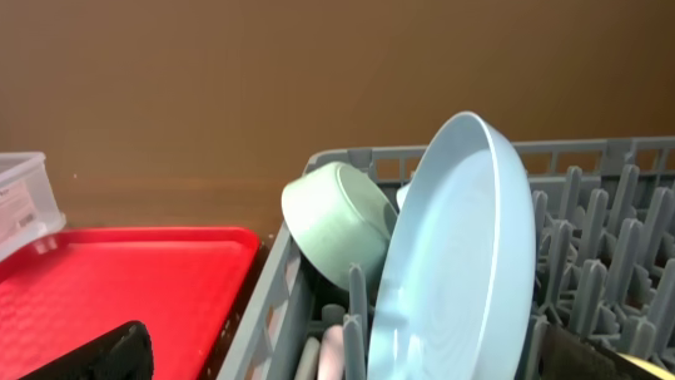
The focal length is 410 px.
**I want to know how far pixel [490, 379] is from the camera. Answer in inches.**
Approx. 5.2 inches

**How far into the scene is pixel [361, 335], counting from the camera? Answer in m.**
Approx. 0.236 meters

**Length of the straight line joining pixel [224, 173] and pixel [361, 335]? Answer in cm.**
Approx. 49.3 centimeters

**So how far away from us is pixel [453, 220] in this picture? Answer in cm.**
Approx. 26.2 centimeters

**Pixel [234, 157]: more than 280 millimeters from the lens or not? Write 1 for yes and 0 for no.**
1

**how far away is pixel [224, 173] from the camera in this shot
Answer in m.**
Approx. 0.673 meters

